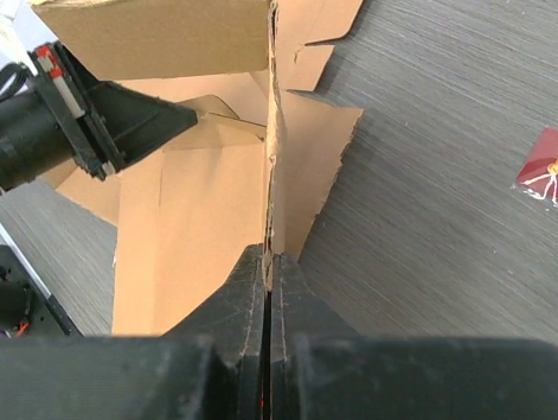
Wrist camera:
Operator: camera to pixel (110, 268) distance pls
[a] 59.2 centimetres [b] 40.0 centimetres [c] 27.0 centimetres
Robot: [a] 59.2 centimetres
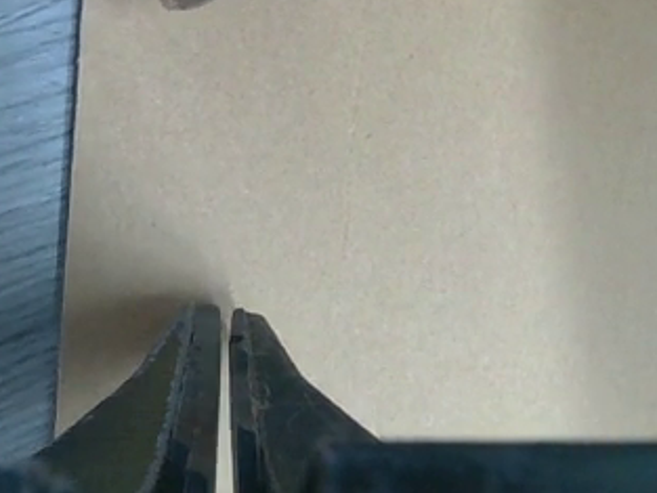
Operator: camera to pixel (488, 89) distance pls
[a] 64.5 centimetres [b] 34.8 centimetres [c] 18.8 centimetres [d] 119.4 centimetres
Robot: [c] 18.8 centimetres
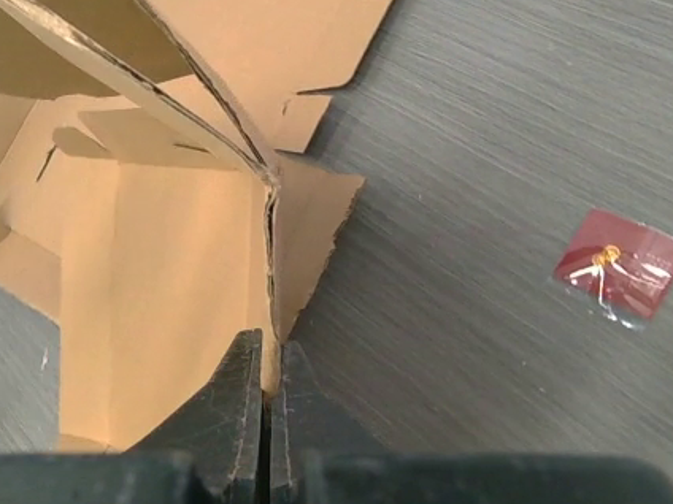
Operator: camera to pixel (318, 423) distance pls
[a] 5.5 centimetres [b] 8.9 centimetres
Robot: [b] 8.9 centimetres
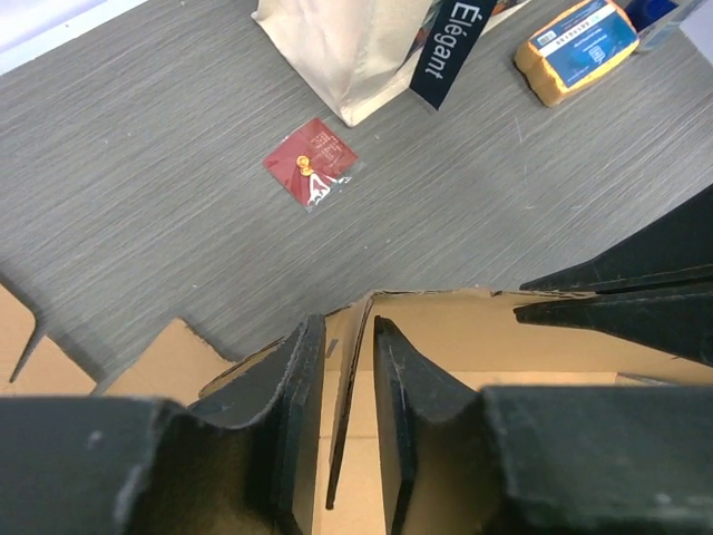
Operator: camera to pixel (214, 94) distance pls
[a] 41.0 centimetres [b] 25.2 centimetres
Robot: [a] 41.0 centimetres
